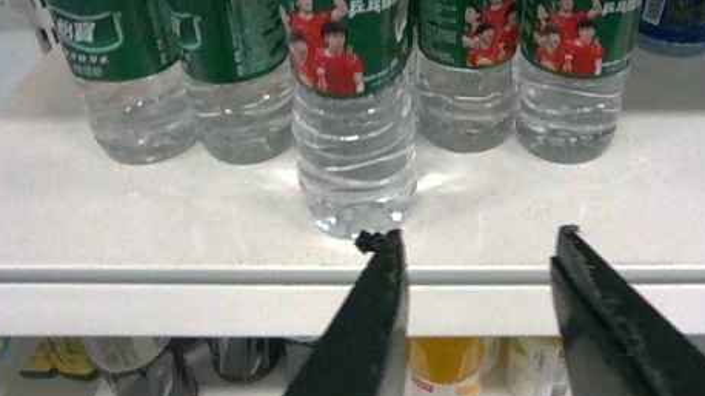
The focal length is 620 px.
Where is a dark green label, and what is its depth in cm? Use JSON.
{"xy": [116, 34], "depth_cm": 32.4}
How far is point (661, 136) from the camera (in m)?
0.396
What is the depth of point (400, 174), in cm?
31.0
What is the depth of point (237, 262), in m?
0.311
